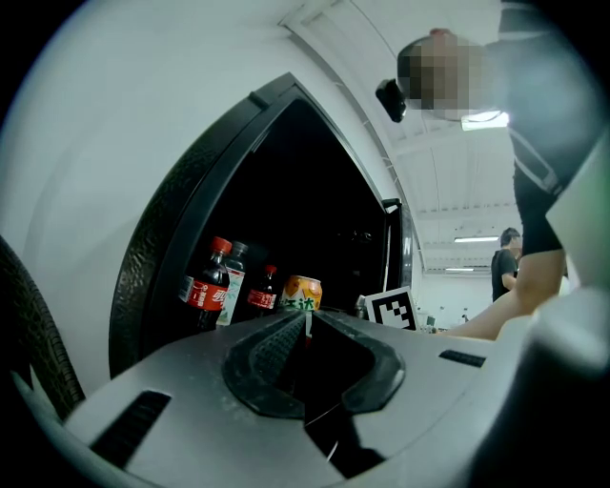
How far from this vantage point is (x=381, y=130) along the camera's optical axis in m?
1.358

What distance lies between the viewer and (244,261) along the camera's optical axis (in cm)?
28.4

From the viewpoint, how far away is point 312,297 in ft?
0.665

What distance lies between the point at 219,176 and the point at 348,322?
0.408ft

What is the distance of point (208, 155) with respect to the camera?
72 mm

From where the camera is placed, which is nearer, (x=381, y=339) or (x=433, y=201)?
(x=381, y=339)

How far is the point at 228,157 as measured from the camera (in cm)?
8.1

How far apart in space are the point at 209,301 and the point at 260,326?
11.1cm

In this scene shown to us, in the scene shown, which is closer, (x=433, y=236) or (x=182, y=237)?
(x=182, y=237)

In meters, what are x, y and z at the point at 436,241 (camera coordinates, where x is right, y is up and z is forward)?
(3.844, 0.033, 3.436)

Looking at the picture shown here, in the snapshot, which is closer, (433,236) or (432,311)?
(433,236)

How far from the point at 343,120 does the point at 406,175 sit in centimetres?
166.5

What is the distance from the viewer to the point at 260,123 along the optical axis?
0.318ft

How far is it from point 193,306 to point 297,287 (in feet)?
0.452

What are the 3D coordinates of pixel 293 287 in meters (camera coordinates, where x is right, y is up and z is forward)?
(-0.020, -0.066, 0.206)

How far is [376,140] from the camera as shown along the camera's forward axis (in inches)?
62.46

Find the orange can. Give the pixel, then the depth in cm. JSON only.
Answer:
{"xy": [302, 293], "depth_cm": 20.1}

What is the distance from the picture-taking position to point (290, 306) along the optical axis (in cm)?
19.5
